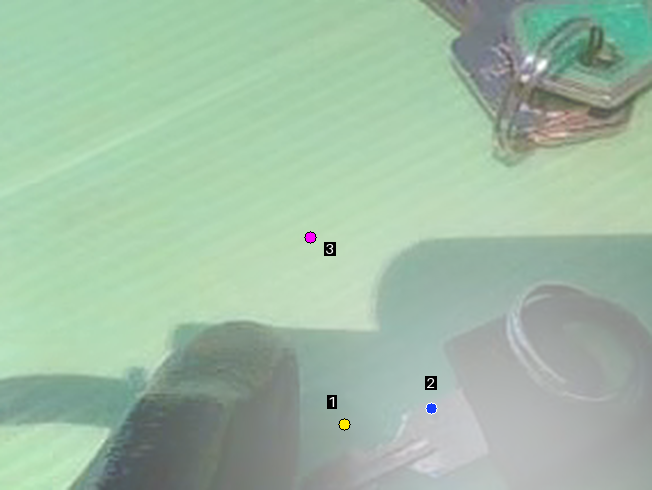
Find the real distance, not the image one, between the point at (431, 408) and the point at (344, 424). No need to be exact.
Around 1 centimetre.

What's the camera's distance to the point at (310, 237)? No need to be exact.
Depth: 13 centimetres.

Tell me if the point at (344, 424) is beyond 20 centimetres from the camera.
No.

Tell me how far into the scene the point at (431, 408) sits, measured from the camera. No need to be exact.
It's about 11 centimetres away.

